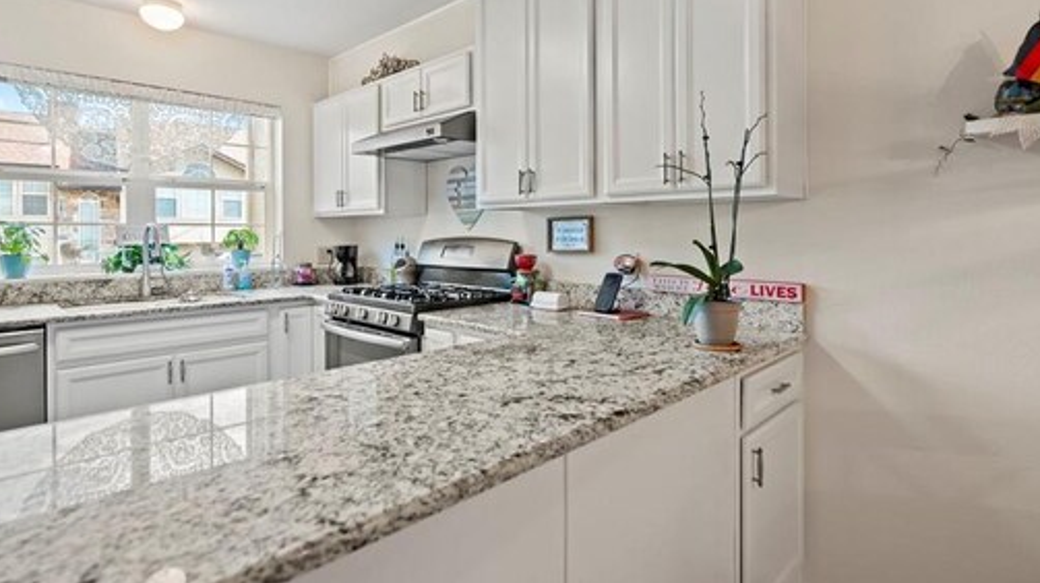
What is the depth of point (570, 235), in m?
2.617
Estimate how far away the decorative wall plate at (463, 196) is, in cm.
318.8
